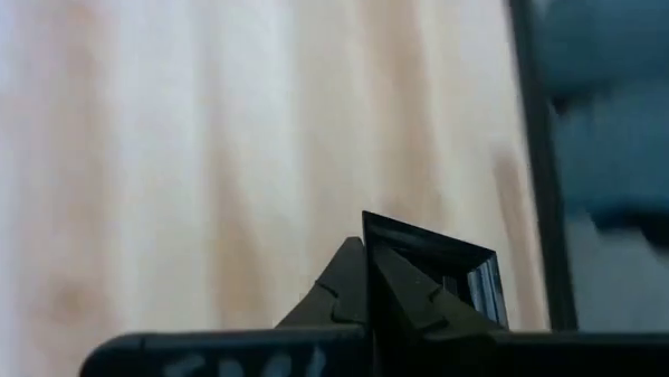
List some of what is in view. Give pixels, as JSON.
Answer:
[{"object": "tiny dark square plate", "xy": [441, 270]}]

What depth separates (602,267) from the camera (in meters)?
0.221

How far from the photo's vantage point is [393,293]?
75 millimetres

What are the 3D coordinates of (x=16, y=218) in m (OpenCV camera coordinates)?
(-0.142, 0.014, 0.161)

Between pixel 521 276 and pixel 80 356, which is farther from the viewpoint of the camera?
pixel 521 276

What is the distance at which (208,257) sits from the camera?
0.176 meters

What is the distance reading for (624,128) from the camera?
0.234m

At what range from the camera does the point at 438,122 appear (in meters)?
0.210

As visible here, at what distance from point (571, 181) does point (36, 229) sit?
28.8 centimetres

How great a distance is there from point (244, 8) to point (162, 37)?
4.4 centimetres

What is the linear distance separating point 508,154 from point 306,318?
0.196 meters

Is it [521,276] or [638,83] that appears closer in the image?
[521,276]

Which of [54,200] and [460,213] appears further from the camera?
[460,213]

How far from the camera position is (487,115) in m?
0.217

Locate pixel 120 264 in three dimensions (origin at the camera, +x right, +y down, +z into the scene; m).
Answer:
(-0.100, 0.036, 0.168)

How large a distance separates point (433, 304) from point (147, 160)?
6.18 inches

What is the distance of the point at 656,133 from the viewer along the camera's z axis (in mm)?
239

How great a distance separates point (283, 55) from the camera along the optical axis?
194 millimetres
